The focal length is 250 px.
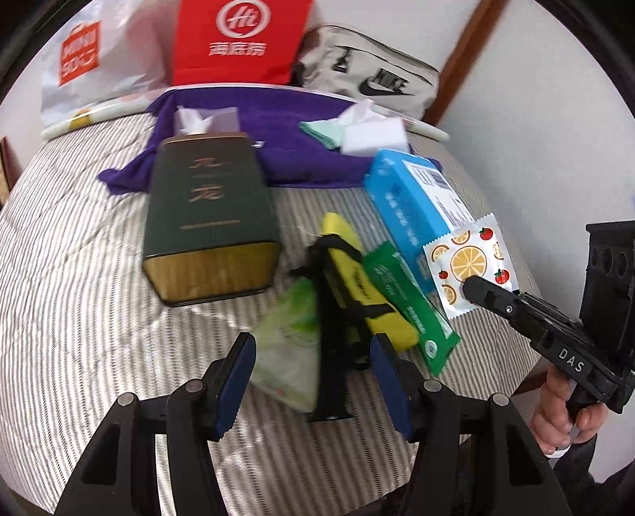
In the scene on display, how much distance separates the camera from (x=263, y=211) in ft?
0.448

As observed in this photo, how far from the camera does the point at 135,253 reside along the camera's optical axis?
6.27 inches

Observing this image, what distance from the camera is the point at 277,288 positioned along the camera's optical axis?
0.597 ft

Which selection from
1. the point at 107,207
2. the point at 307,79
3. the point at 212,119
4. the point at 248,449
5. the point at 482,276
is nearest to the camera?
the point at 248,449

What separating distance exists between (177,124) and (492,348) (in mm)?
472

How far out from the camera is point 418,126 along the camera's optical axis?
480 millimetres

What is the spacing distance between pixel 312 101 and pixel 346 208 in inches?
9.35

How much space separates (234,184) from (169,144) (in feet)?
0.252

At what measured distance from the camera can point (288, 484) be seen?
0.105m

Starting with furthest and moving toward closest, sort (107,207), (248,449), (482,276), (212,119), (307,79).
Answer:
(307,79) → (212,119) → (107,207) → (482,276) → (248,449)

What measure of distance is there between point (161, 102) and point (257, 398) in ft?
1.262

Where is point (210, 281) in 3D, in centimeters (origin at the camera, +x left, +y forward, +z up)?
(6.5, 13.8, -1.3)

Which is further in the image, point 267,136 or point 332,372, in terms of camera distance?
point 267,136

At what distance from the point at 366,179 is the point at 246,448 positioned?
0.935ft

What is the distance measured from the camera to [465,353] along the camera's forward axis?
20.4 centimetres

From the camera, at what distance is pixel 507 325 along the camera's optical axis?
0.245 meters

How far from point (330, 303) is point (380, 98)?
0.477 m

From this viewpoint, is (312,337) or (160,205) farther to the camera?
(312,337)

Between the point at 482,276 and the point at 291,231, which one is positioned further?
the point at 291,231

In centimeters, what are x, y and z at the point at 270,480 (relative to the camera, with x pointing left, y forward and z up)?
(2.9, 10.3, -13.8)

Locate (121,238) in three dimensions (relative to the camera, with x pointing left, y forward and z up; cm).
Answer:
(16.8, 16.1, 2.0)

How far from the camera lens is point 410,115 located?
477 millimetres

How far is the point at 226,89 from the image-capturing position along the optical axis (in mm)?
294
